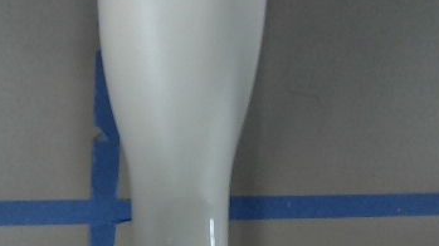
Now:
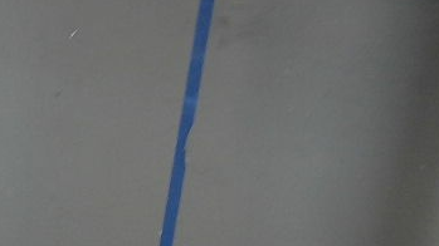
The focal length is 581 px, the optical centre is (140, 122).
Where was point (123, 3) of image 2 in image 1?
out of view
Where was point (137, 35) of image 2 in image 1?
out of view
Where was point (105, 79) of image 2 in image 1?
out of view
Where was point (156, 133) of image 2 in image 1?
out of view
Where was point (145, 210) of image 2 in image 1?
out of view
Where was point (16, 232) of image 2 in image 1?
out of view
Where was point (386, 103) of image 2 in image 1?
out of view
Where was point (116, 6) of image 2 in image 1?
out of view
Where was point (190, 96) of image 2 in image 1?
out of view
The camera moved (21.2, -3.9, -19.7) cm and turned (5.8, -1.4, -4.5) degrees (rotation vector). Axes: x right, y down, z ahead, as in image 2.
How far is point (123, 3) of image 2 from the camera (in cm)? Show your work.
Match in image 1: out of view, so can't triangulate
Estimated depth ≈ 38.9 cm
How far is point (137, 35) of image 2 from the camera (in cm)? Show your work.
Match in image 1: out of view, so can't triangulate
Estimated depth ≈ 39.5 cm
